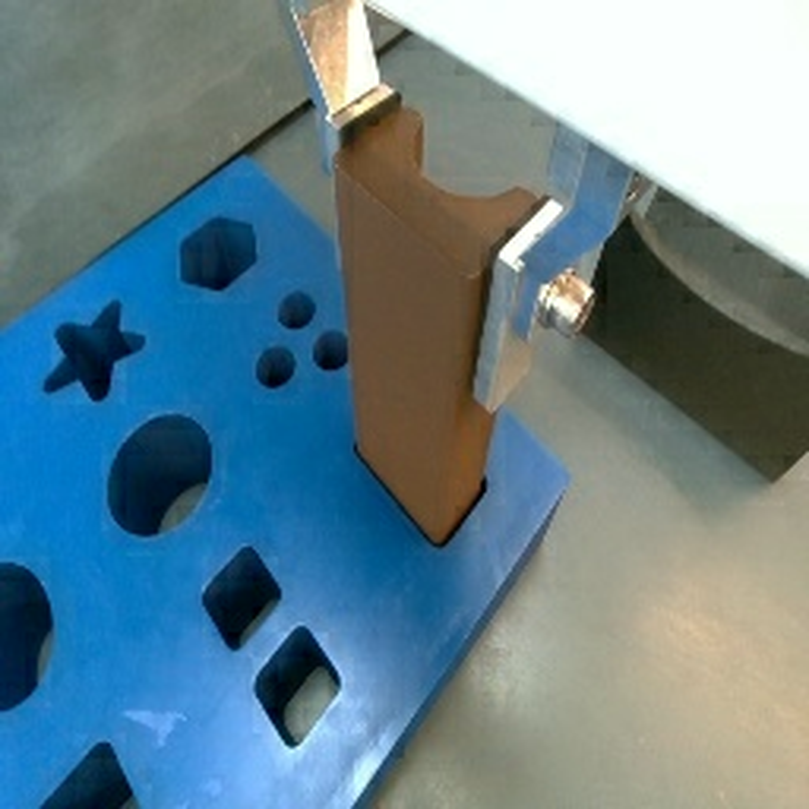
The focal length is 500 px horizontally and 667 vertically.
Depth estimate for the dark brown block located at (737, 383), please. about 23.7 cm
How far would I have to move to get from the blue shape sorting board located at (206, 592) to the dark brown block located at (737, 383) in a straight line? about 24.9 cm
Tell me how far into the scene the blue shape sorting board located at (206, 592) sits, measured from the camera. about 18.4 cm
